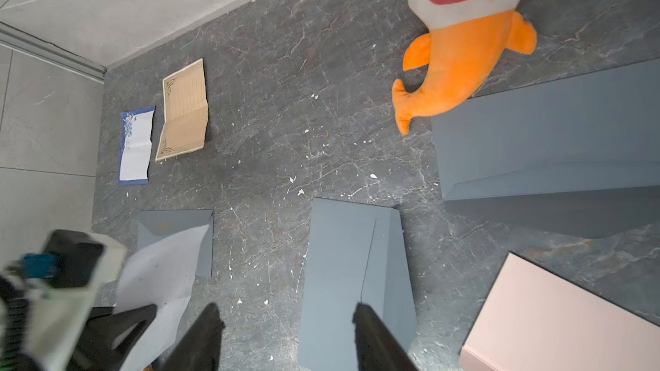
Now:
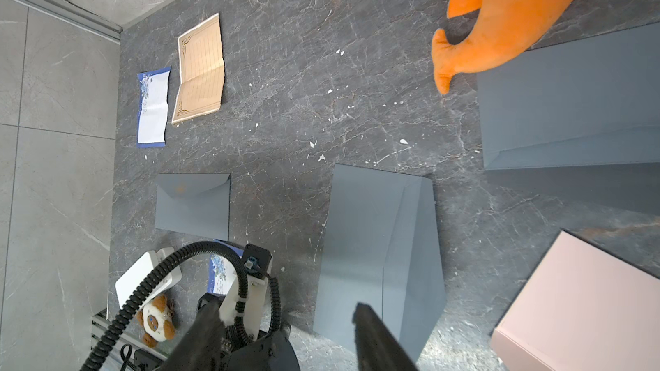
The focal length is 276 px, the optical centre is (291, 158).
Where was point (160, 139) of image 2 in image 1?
[143, 177]
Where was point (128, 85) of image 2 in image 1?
[111, 123]
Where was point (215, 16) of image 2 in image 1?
[199, 61]
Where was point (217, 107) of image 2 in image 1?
[201, 145]
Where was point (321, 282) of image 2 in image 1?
[304, 313]
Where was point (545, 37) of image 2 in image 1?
[481, 88]
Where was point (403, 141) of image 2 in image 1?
[373, 175]
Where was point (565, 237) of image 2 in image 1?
[513, 258]
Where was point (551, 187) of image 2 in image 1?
[498, 214]
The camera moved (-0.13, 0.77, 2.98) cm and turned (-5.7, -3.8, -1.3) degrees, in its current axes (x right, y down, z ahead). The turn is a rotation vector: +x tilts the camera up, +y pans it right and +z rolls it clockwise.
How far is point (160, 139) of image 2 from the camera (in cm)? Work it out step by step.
Same point in image 1: (143, 177)
Lens distortion: small
Corrected for the turn = (143, 177) rotated by (5.7, 3.8, 1.3) degrees = (166, 146)
Parallax in y = 146 - 139 = 7 px, too small to triangulate
Estimated depth ≈ 60.5 cm
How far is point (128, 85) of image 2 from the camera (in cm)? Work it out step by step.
Same point in image 1: (111, 123)
Lens distortion: small
Corrected for the turn = (111, 123) rotated by (5.7, 3.8, 1.3) degrees = (134, 93)
Parallax in y = 93 - 85 = 8 px, too small to triangulate
Estimated depth ≈ 70.2 cm
